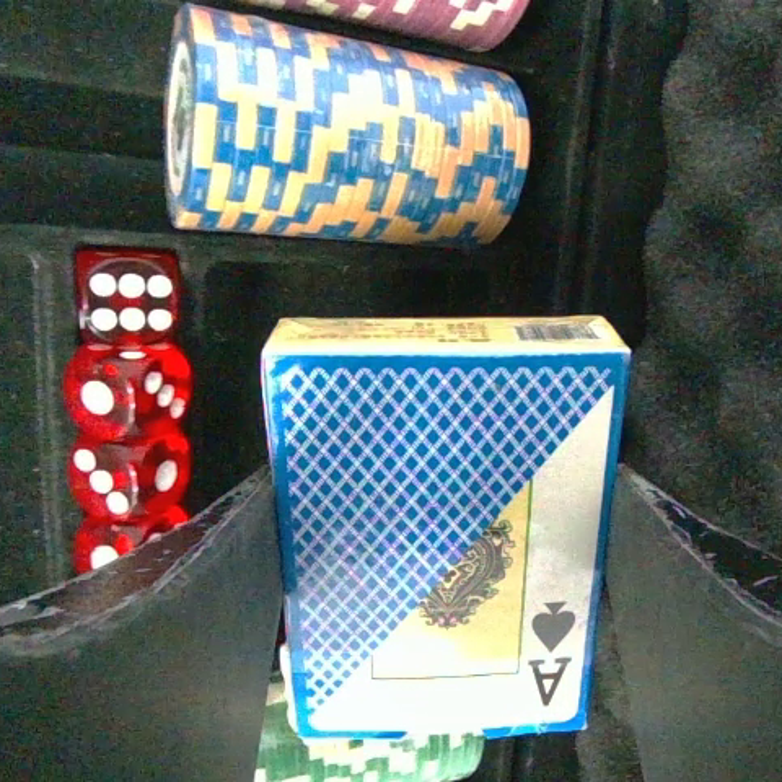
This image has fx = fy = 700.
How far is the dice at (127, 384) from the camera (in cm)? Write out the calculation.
Physical size ≈ 1.8 cm
Edge pixels: (127, 348), (129, 438)
Apparent size = √((129 - 127)² + (438 - 348)²) = 90 px
Depth = focal length · physical size / apparent size = 700 · 1.8 / 90 = 14.0 cm
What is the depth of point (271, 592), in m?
0.123
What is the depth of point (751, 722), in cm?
7.0
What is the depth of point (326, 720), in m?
0.145
